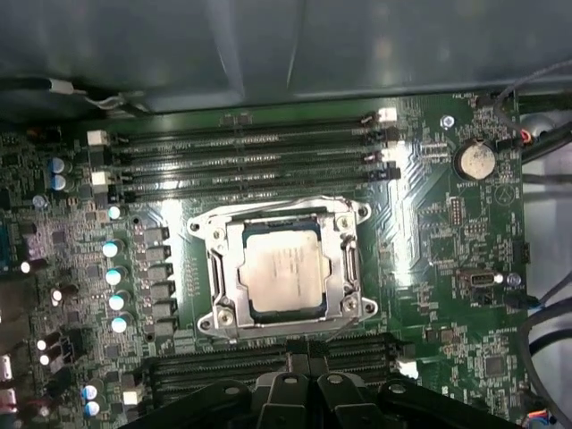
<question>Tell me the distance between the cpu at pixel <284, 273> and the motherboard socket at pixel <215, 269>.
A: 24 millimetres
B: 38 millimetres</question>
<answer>B: 38 millimetres</answer>
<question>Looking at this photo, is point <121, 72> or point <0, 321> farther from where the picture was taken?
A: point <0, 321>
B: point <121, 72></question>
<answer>A: point <0, 321></answer>
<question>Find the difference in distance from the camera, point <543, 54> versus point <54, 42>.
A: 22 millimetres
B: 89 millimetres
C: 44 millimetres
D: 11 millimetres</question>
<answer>C: 44 millimetres</answer>
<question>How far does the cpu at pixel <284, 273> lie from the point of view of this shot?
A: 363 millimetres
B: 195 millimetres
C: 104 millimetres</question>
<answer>B: 195 millimetres</answer>
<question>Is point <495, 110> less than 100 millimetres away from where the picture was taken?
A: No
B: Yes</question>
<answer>A: No</answer>
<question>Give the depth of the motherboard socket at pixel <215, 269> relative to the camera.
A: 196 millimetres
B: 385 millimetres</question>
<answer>A: 196 millimetres</answer>
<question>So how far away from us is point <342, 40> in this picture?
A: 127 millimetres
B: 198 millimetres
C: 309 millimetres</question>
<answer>A: 127 millimetres</answer>
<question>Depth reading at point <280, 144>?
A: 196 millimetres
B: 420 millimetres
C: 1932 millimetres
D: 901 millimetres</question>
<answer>A: 196 millimetres</answer>
